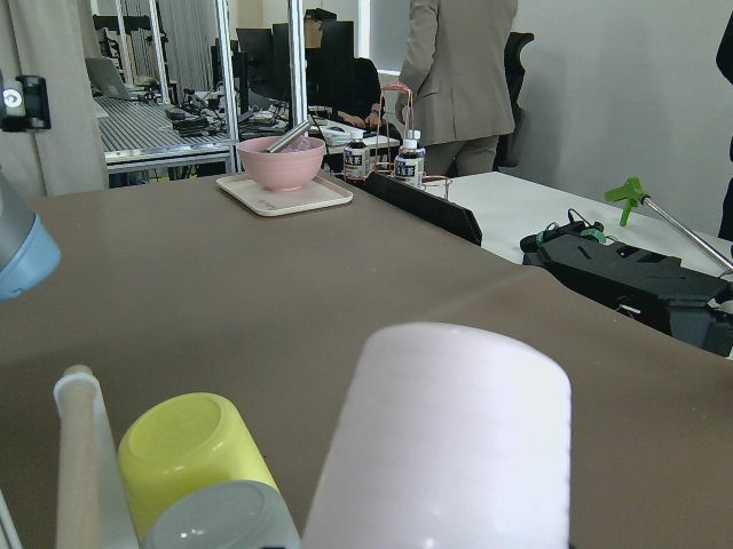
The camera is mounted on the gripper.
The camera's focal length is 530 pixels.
Operator: I want to know how far the spot at (372, 367) is from the camera. Answer in inches. Answer in a sentence.
Robot: As far as I can tell, the spot at (372, 367) is 5.3 inches from the camera.
Operator: I want to know how far the grey cup at (223, 520) is from the camera. Answer in inches. Answer in a sentence.
Robot: As far as I can tell, the grey cup at (223, 520) is 8.0 inches from the camera.
Operator: I want to know how far the light wooden rod at (80, 469) is from the camera. Answer in inches. Answer in a sentence.
Robot: As far as I can tell, the light wooden rod at (80, 469) is 8.3 inches from the camera.
Operator: I want to know how far the yellow-green cup at (189, 452) is from the camera. Answer in inches. Answer in a sentence.
Robot: As far as I can tell, the yellow-green cup at (189, 452) is 9.3 inches from the camera.
Operator: I want to know how far the beige tray at (326, 198) is from the camera. Answer in inches. Answer in a sentence.
Robot: As far as I can tell, the beige tray at (326, 198) is 44.5 inches from the camera.
Operator: I want to know how far the spot at (219, 328) is from the camera. Answer in inches. Answer in a sentence.
Robot: As far as I can tell, the spot at (219, 328) is 25.5 inches from the camera.
